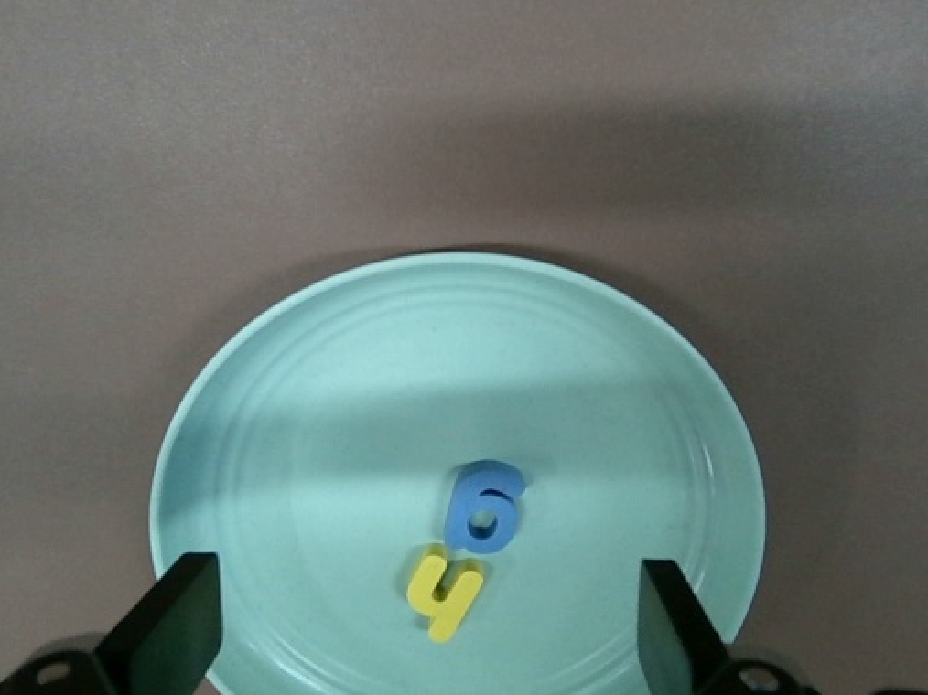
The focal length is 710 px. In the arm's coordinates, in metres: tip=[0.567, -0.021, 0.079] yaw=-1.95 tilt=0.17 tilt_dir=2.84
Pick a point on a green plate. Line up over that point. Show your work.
Green plate: at (251, 410)
Going straight down, the gripper lands at: (442, 445)
Gap right in the picture ≈ -0.063 m
Gap up in the picture ≈ 0.017 m
Picture right, in the arm's axes = (cos(yaw), sin(yaw)) = (cos(-1.95), sin(-1.95)) = (-0.370, -0.929)
Picture up, in the arm's axes = (-sin(yaw), cos(yaw)) = (0.929, -0.370)
Move = gap right * picture right + gap up * picture up = -0.063 * (-0.370, -0.929) + 0.017 * (0.929, -0.370) = (0.039, 0.052) m
New position = tip + move = (0.567, -0.021) + (0.039, 0.052) = (0.606, 0.031) m
Distance to move = sqrt(0.039^2 + 0.052^2) = 0.065 m
Lined up before moving (within 0.02 m)? 0.065 >= 0.02, so no
